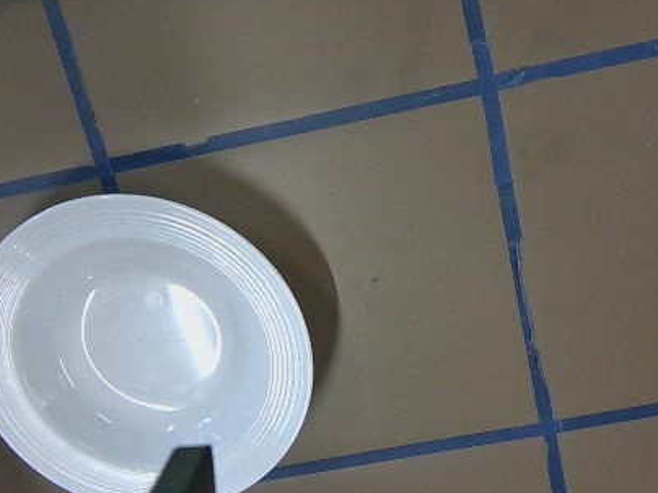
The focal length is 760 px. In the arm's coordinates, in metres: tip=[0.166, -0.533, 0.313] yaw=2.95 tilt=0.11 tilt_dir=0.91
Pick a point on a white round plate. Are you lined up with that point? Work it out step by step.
White round plate: pixel (132, 332)
Spot straight below the gripper: (429, 173)
Offset right in the image ~ -0.198 m
Offset up in the image ~ -0.105 m
Image right, in the arm's axes = (cos(yaw), sin(yaw)) = (cos(2.95), sin(2.95)) = (-0.982, 0.190)
Image up, in the arm's axes = (-sin(yaw), cos(yaw)) = (-0.190, -0.982)
Move = offset right * image right + offset up * image up = -0.198 * (-0.982, 0.190) + (-0.105) * (-0.190, -0.982) = (0.214, 0.065) m
New position = tip + move = (0.166, -0.533) + (0.214, 0.065) = (0.380, -0.468) m
Distance to move = sqrt(0.214**2 + 0.065**2) = 0.224 m
Lined up (within 0.02 m)? 0.224 >= 0.02, so no
